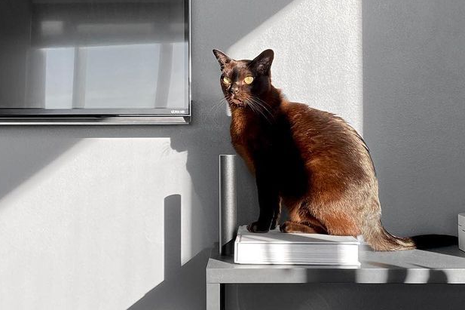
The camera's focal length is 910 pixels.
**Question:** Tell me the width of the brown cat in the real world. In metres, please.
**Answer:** It measures about 0.30 m.

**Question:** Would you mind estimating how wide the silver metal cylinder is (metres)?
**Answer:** It measures about 0.03 m.

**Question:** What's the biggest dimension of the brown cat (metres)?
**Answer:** My estimate is 0.55 m.

